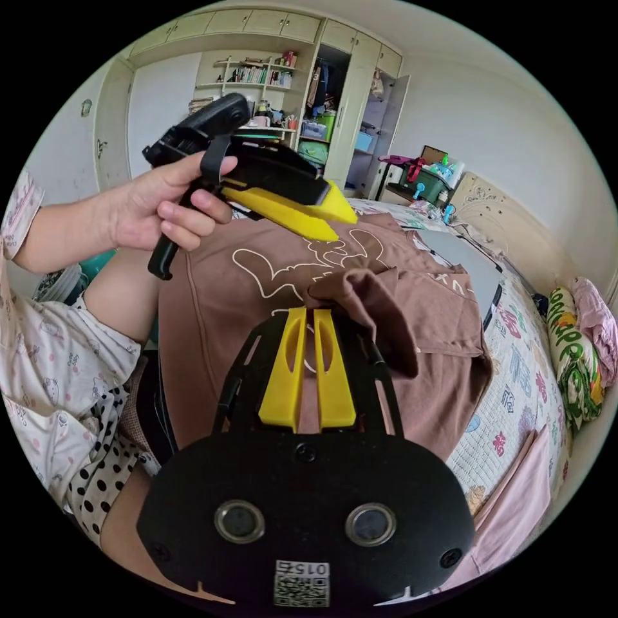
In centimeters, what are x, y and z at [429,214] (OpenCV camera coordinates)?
(117.1, -96.3, 135.8)

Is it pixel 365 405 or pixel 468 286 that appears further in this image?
pixel 468 286

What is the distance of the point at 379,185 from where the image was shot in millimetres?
2072

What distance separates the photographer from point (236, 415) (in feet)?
0.198

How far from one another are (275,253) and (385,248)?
33.0 centimetres

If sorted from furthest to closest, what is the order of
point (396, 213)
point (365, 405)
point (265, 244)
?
point (396, 213) > point (265, 244) > point (365, 405)

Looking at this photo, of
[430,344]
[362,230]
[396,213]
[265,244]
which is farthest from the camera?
[396,213]

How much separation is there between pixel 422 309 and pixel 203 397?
410 millimetres

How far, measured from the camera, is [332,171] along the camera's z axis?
7.837 feet

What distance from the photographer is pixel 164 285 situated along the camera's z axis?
0.904ft

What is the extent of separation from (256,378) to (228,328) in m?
0.187

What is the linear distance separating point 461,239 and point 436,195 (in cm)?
96.9

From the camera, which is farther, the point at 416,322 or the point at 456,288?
the point at 456,288

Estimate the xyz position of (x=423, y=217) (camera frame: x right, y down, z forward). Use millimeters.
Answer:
(991, -828, 1224)

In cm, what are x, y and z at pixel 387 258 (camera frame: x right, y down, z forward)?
(22.2, -15.6, 45.6)

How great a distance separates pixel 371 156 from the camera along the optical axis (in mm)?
2364

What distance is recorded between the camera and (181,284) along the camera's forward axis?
11.02 inches

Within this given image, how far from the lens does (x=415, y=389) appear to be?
0.229 meters

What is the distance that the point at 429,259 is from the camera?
1.716 ft

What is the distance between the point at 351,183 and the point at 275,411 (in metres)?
3.873

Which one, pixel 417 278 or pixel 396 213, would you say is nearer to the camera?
pixel 417 278

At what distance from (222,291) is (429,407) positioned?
372mm

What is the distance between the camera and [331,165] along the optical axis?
2.276m
